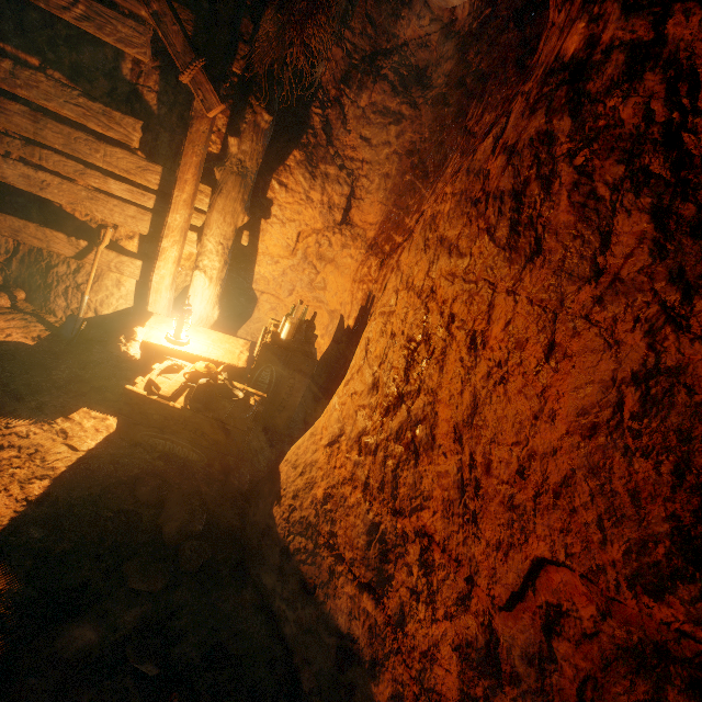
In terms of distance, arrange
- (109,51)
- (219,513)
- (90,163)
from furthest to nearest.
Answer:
(90,163)
(109,51)
(219,513)

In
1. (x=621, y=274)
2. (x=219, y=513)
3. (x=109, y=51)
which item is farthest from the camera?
(x=109, y=51)

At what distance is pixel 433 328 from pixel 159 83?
12.1ft

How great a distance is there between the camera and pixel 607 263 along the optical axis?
108 cm

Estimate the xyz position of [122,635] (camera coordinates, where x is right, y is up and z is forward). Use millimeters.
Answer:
(-1348, -1677, 2068)

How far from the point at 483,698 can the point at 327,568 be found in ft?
3.70

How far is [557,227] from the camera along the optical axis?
125 cm

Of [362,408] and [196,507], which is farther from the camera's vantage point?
[196,507]

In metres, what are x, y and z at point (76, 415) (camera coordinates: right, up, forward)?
(-2.35, -0.55, 3.01)

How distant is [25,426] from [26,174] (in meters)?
2.41

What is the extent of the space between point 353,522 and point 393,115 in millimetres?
3991

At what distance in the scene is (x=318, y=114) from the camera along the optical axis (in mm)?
3889

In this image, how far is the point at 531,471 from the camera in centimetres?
122

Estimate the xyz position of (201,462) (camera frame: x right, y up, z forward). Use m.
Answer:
(-1.34, -1.00, 3.15)

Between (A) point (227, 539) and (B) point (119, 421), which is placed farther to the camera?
(B) point (119, 421)

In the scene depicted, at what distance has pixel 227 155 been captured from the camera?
11.0 feet

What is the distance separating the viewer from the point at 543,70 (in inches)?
60.4

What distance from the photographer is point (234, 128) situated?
3186mm

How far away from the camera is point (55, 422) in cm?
286

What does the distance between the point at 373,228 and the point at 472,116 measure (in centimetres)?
148

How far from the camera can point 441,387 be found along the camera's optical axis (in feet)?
5.79

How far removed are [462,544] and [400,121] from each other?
397 centimetres

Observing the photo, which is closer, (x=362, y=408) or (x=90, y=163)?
(x=362, y=408)
